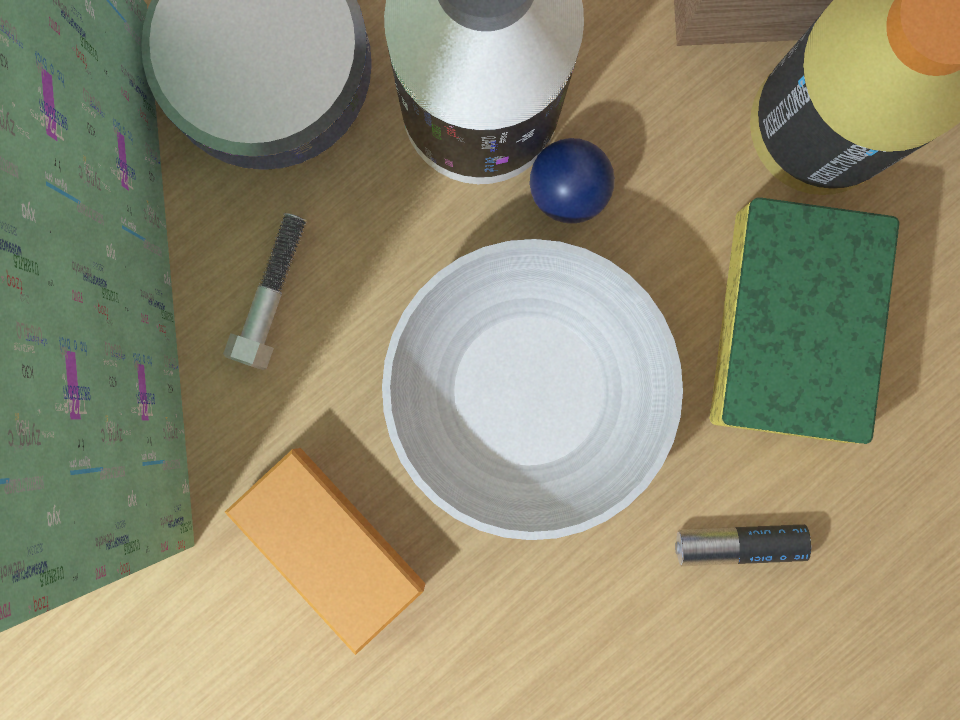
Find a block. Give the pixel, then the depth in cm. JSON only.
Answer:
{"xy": [326, 549], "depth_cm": 49.3}

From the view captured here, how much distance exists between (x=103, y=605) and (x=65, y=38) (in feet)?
0.743

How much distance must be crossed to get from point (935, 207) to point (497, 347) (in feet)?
0.607

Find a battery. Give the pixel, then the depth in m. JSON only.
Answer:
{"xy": [743, 545], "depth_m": 0.507}

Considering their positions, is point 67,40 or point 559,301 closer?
point 67,40

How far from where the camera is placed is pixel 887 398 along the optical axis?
0.525 meters

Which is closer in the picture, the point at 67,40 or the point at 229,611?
the point at 67,40

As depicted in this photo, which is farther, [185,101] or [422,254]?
[422,254]

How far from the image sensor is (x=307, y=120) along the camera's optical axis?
0.493m

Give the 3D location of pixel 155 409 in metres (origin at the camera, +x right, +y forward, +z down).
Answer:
(-0.117, 0.476, 0.018)

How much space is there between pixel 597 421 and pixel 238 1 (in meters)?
0.211

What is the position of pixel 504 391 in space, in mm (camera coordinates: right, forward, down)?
(10, 520, 12)

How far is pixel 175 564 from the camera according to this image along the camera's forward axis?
51.9 centimetres

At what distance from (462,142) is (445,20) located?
0.071 meters

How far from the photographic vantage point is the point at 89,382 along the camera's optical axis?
39.5 centimetres

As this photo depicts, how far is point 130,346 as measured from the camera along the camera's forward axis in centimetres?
44.9

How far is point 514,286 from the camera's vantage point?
512mm

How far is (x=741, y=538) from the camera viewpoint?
0.508 m

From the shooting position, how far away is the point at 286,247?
0.514 meters
